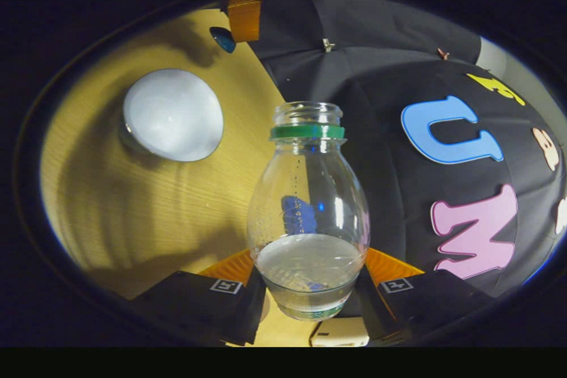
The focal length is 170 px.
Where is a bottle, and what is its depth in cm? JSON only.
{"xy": [307, 209], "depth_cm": 7.8}
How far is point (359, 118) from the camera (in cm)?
51.5
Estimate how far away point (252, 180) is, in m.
0.241
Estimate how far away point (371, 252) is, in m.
0.118
